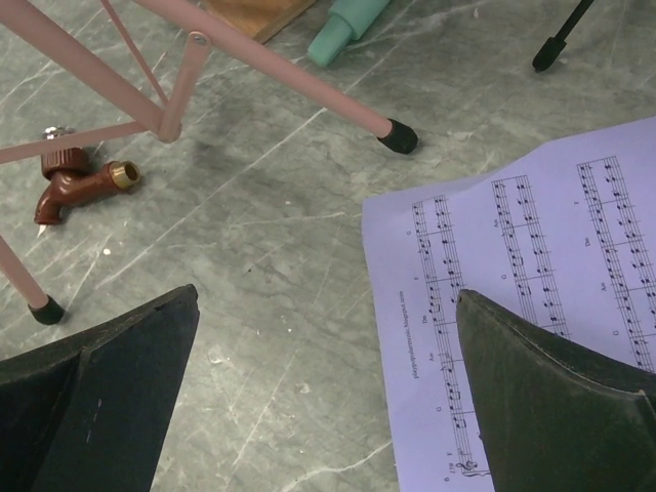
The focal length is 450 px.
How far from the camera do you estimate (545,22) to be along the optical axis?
0.311m

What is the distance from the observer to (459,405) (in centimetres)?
26.0

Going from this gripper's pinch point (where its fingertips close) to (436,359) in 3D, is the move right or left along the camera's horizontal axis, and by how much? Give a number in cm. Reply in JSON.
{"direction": "right", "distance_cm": 6.8}

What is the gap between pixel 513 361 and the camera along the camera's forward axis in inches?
3.86

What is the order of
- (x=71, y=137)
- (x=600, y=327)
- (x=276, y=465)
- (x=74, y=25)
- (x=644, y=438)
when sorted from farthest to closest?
1. (x=74, y=25)
2. (x=71, y=137)
3. (x=276, y=465)
4. (x=600, y=327)
5. (x=644, y=438)

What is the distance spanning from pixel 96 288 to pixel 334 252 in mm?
214

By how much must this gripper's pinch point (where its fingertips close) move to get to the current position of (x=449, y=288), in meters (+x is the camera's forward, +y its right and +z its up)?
(0.129, 0.078, -0.009)

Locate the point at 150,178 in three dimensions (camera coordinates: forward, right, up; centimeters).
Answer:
(39.5, -15.7, 5.9)

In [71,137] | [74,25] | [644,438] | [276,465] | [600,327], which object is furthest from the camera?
[74,25]

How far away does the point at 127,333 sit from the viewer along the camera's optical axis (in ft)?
0.339

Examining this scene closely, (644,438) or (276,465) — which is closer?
(644,438)

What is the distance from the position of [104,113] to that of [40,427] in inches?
17.07

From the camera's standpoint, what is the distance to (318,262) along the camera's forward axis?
0.320 meters

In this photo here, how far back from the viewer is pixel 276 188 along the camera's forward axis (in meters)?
0.348

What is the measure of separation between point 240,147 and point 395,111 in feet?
0.429

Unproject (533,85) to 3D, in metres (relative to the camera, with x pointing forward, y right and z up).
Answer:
(0.301, 0.142, 0.111)

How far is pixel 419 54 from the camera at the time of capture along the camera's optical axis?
338mm

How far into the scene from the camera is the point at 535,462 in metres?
0.088

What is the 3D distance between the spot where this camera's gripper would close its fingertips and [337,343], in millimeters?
157

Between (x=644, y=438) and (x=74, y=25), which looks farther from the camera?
(x=74, y=25)

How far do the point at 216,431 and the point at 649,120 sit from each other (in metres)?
0.346

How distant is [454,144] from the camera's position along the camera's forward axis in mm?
309

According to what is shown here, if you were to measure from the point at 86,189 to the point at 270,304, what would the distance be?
203 mm

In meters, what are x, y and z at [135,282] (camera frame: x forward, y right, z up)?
(0.370, -0.158, -0.030)

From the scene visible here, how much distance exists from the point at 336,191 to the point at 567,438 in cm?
26.8

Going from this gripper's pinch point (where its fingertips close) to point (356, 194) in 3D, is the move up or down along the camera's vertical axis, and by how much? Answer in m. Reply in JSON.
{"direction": "up", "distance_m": 0.056}

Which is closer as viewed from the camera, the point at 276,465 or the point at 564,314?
the point at 564,314
